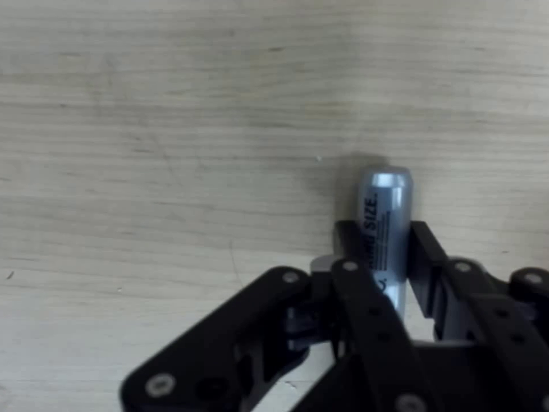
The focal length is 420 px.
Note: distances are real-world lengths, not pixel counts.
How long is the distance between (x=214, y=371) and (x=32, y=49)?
0.430 ft

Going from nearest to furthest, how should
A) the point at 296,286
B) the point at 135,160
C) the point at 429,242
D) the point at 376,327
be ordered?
the point at 376,327 < the point at 296,286 < the point at 429,242 < the point at 135,160

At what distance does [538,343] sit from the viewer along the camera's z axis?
8.4cm

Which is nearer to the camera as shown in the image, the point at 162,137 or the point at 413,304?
the point at 162,137

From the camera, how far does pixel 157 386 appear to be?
0.08m

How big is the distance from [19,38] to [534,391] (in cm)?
18.0

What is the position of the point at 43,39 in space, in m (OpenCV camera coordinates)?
(-0.079, -0.058, 0.152)

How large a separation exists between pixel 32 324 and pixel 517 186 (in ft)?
0.70

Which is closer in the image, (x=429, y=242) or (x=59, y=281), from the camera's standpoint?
(x=429, y=242)

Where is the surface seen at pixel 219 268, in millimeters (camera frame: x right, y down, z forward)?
(-23, 26, 178)

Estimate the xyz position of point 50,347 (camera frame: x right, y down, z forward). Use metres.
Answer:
(-0.096, 0.061, 0.189)

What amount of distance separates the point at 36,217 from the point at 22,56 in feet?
0.19

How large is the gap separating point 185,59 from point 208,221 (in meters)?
0.06

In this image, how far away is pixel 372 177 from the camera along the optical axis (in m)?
0.15

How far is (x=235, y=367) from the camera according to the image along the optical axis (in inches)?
3.57

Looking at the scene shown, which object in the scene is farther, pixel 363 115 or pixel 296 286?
pixel 363 115

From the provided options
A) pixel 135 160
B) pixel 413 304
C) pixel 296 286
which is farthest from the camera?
pixel 413 304

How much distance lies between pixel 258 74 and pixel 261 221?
57 millimetres

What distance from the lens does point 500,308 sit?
9.6cm

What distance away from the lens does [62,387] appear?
19.5 cm

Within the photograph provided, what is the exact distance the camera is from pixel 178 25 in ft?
0.49

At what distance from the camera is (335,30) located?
150mm

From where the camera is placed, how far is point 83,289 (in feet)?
0.59
